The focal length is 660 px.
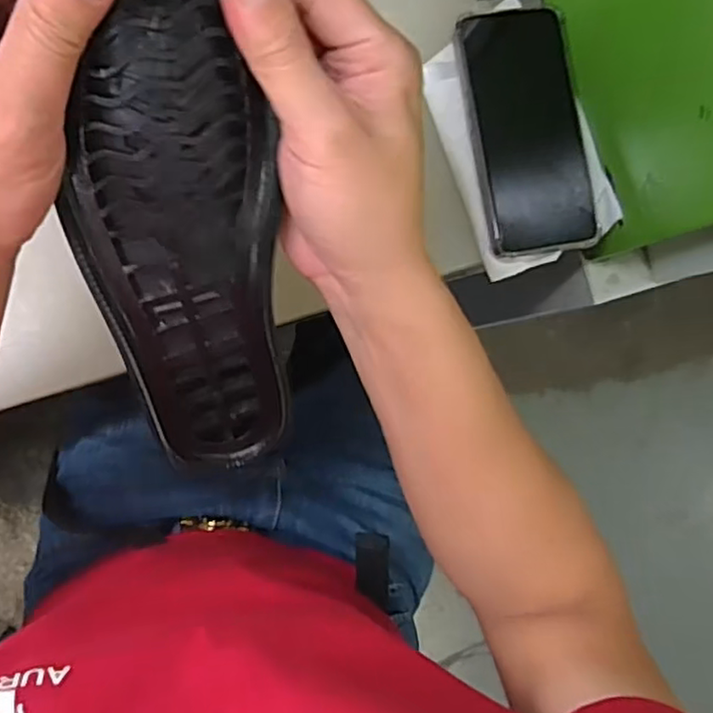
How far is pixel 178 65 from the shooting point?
0.816 ft

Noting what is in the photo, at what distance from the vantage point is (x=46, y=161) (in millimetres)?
233

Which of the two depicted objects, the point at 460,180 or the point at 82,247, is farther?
the point at 460,180

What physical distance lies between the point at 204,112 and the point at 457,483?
8.38 inches

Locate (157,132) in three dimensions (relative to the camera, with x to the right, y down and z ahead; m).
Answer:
(-0.079, -0.087, 0.256)

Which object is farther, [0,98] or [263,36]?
[263,36]

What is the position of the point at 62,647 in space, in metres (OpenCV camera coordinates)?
(-0.134, 0.132, 0.278)

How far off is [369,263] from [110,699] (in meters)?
0.211

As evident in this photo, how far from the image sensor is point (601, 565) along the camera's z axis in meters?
0.379

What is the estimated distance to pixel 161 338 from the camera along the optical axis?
1.006 ft

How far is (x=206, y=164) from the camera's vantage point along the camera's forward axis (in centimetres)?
27.2

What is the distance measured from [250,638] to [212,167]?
0.215 meters

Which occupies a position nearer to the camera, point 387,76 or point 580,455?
point 387,76

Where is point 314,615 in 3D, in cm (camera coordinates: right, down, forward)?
(-2.4, 13.9, 34.4)

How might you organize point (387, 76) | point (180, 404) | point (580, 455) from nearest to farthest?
point (387, 76) < point (180, 404) < point (580, 455)

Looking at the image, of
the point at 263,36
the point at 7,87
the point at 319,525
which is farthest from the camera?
the point at 319,525

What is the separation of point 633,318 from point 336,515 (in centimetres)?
95.8

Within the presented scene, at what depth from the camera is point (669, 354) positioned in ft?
4.549

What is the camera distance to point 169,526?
1.652 feet

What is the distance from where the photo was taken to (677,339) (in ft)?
4.501

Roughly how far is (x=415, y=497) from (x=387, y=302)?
13.1 centimetres

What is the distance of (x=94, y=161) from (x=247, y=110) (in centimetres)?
6.5

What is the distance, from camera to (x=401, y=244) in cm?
28.4
